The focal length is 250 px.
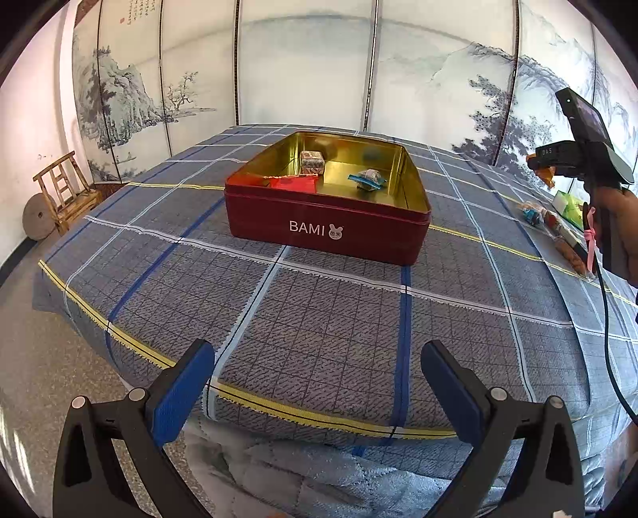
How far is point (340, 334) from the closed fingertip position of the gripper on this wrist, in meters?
0.03

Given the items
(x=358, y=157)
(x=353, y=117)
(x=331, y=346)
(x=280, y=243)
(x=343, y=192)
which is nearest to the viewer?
(x=331, y=346)

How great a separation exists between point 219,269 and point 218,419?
0.11m

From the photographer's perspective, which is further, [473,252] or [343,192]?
[343,192]

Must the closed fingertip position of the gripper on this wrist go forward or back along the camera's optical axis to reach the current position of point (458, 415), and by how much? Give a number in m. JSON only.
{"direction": "back", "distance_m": 0.067}

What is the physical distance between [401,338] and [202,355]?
0.12m

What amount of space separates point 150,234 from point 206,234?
0.07 metres

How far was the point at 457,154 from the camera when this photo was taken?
0.58m

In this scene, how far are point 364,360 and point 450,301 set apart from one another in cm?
9.0

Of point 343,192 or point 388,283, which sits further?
point 343,192

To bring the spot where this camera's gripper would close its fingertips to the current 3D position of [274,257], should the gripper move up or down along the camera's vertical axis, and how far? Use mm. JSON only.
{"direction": "up", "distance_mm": 46}

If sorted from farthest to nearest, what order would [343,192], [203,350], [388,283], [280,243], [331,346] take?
[343,192] → [280,243] → [388,283] → [331,346] → [203,350]

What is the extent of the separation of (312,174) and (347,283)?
18.0 cm

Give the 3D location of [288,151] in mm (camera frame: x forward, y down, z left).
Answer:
(338, -180, 44)

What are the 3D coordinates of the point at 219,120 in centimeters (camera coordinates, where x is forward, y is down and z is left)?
(83.2, -63.2, 41.1)

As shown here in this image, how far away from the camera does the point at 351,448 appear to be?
130mm

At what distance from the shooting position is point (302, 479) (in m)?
0.12

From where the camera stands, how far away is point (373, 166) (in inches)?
14.57

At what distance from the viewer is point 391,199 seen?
0.29 meters

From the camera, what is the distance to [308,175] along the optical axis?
29.8cm

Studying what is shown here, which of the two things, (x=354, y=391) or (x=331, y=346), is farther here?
(x=331, y=346)

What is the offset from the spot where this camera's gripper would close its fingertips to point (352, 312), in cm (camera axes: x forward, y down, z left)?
(3.3, -0.7, -2.4)

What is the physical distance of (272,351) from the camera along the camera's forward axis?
13.8 centimetres

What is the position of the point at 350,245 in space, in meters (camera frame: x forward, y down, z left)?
(0.198, -0.021, -0.026)

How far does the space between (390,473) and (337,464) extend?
36 mm

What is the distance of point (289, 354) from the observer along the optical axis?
138 mm

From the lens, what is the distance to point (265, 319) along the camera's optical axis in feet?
0.51
